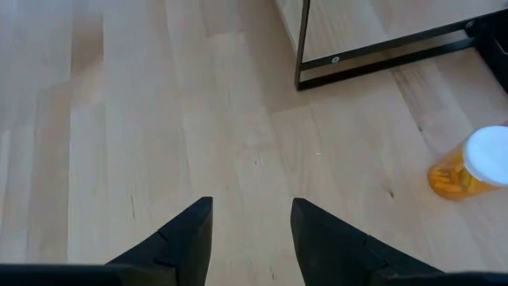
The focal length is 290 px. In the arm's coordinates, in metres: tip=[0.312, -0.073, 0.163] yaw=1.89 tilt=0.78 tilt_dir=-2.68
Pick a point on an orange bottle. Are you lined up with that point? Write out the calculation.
Orange bottle: pixel (471, 166)
Going straight down, the gripper lands at: (265, 257)
Error right in the image: about 0.152 m
Error up in the image: about 0.053 m
Image right, in the arm's axes = (cos(yaw), sin(yaw)) = (cos(1.89), sin(1.89)) = (-0.314, 0.949)
Image up, in the arm's axes = (-sin(yaw), cos(yaw)) = (-0.949, -0.314)
Move = error right * image right + error up * image up = 0.152 * (-0.314, 0.949) + 0.053 * (-0.949, -0.314) = (-0.098, 0.128) m
Target = tip + move = (0.312, -0.073) + (-0.098, 0.128) = (0.214, 0.055) m
Length of the move = sqrt((-0.098)^2 + 0.128^2) = 0.161 m
Lined up (within 0.02 m)? 0.161 >= 0.02, so no
